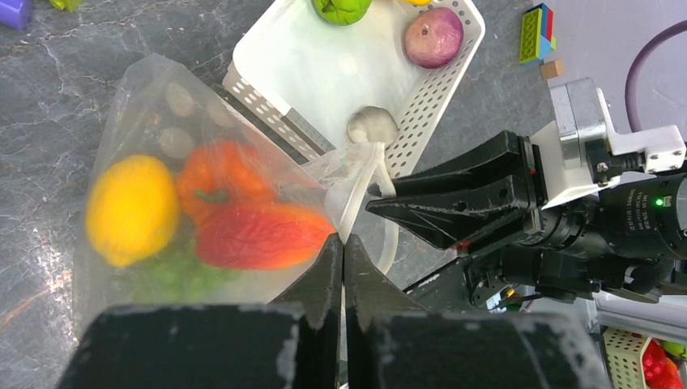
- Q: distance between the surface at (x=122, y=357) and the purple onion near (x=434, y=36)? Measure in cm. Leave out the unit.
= 47.5
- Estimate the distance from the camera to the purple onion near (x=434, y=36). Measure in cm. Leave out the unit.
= 43.6
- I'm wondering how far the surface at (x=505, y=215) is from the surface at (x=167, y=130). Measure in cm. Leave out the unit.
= 29.1
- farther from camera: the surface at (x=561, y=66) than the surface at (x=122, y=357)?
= yes
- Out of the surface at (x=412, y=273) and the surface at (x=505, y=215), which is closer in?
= surface at (x=505, y=215)
